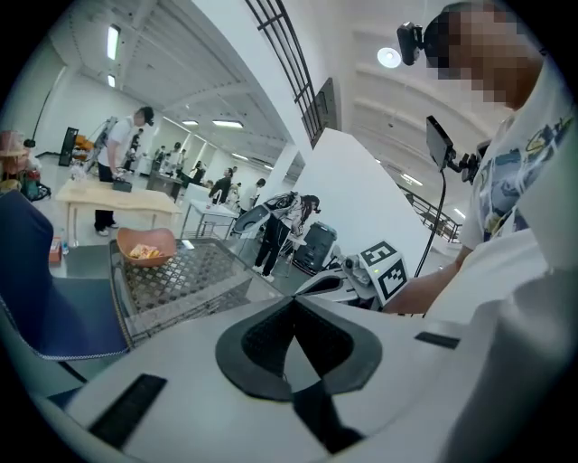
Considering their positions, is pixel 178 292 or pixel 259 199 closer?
pixel 178 292

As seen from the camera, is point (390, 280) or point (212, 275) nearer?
point (390, 280)

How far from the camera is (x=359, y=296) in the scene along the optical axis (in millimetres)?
182

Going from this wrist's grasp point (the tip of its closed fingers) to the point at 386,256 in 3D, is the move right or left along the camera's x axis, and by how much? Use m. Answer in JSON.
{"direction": "right", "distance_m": 0.142}

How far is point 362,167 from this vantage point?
2909mm

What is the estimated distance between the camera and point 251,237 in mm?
3142

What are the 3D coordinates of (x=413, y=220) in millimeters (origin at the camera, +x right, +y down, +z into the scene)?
(2848, -234, 2552)

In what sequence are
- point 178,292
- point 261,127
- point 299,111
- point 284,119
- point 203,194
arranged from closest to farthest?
point 178,292
point 284,119
point 299,111
point 261,127
point 203,194

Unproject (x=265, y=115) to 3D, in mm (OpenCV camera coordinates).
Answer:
(-510, -2377, 2313)

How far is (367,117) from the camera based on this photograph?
367.1 centimetres

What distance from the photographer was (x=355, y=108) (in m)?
3.607

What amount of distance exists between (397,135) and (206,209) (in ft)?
20.635

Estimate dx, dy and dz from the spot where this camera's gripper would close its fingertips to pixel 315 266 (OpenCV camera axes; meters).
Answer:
(0.487, 0.664, 2.530)

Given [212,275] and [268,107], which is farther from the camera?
[268,107]

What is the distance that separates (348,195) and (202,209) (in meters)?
2.923

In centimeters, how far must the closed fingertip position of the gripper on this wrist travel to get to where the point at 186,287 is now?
50.9

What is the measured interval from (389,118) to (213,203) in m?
5.767

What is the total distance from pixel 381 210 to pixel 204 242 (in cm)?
333.9

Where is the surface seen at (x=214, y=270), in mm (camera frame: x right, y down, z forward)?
(-352, 188, 572)

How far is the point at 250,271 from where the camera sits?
2.324ft

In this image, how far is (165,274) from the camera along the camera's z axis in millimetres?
391

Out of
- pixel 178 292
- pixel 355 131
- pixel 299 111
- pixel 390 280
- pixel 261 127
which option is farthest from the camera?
pixel 355 131

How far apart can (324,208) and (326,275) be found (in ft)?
10.023

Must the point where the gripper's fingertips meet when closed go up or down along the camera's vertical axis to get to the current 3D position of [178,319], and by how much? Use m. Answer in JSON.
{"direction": "down", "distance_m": 0.200}

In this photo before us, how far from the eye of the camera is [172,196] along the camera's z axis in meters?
2.878

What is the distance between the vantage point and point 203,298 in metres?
0.403

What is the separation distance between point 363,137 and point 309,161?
3261mm
